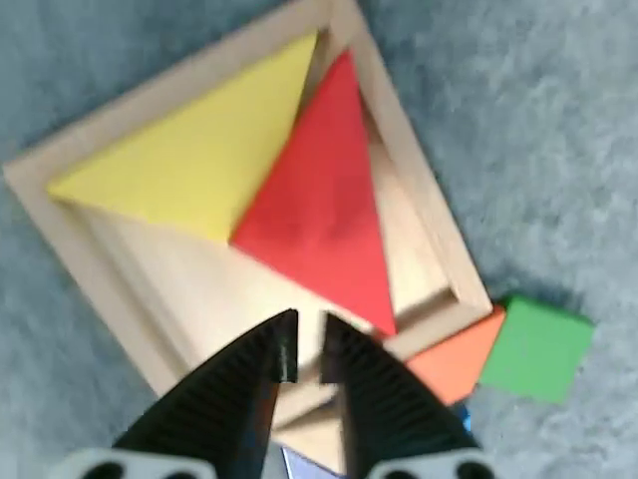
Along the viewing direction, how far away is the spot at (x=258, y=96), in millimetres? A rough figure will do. 137 mm
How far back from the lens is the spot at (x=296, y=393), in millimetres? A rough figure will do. 168 mm
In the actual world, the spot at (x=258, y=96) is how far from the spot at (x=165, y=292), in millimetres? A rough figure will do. 75 mm
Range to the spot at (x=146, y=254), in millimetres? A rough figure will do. 154 mm
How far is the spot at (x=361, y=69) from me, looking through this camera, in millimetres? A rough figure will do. 140 mm
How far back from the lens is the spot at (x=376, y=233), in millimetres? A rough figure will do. 152 mm
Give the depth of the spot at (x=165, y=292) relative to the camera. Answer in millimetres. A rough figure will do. 158 mm
